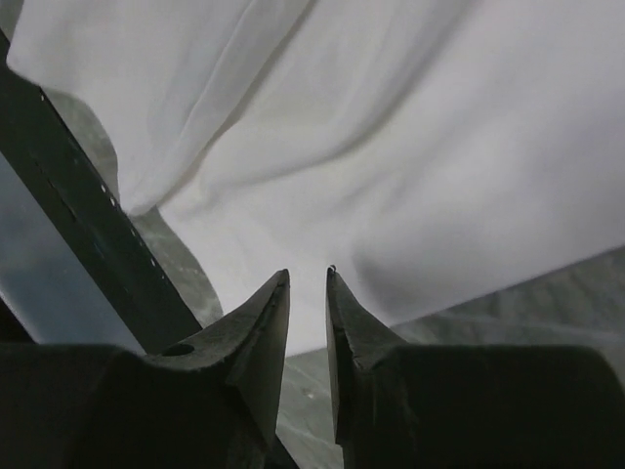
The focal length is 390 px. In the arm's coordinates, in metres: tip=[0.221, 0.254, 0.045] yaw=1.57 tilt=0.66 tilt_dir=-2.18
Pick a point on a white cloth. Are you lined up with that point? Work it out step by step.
White cloth: pixel (428, 147)
Going straight down, the gripper lands at: (348, 242)
Gap right in the image ≈ 0.030 m
Gap up in the image ≈ 0.049 m
Image right, in the arm's axes = (cos(yaw), sin(yaw)) = (cos(1.57), sin(1.57)) = (0.001, 1.000)
Image up, in the arm's axes = (-sin(yaw), cos(yaw)) = (-1.000, 0.001)
Move = gap right * image right + gap up * image up = 0.030 * (0.001, 1.000) + 0.049 * (-1.000, 0.001) = (-0.049, 0.030) m
Goal = tip + move = (0.221, 0.254) + (-0.049, 0.030) = (0.172, 0.284) m
Length of the move = sqrt((-0.049)^2 + 0.030^2) = 0.057 m
Lined up (within 0.02 m)? 0.057 >= 0.02, so no
